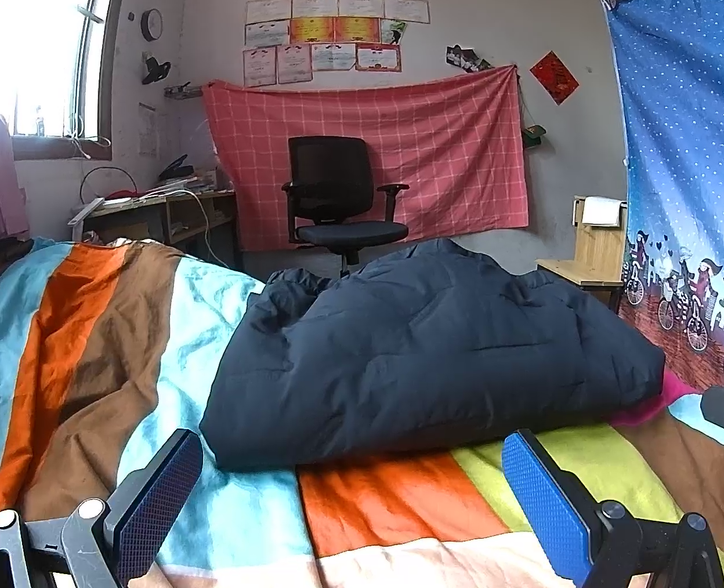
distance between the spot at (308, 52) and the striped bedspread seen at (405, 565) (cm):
231.0
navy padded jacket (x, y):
(422, 345)
